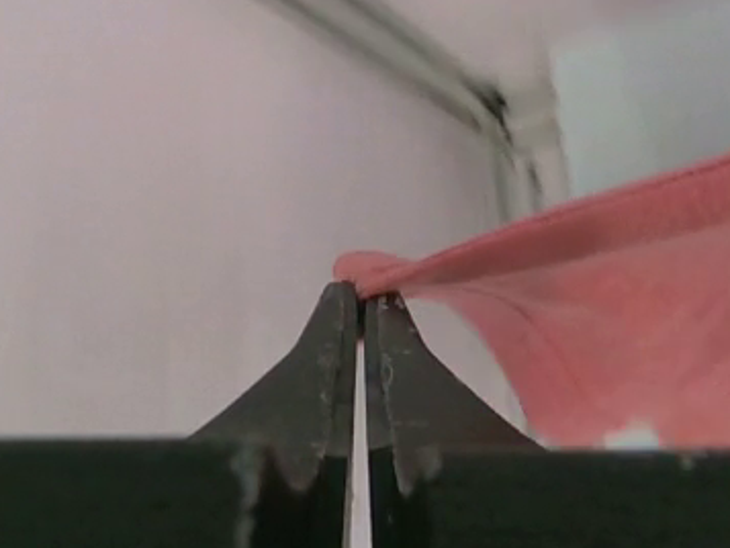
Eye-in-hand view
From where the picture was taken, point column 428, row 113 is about 21.2 inches away.
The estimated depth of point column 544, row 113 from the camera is 21.9 inches.
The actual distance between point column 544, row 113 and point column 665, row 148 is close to 3.9 inches.
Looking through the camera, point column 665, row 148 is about 19.2 inches away.
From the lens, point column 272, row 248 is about 15.0 inches away.
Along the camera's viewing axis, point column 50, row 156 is 11.4 inches out.
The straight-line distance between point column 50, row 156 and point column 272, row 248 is 4.8 inches.
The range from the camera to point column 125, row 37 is 13.0 inches.
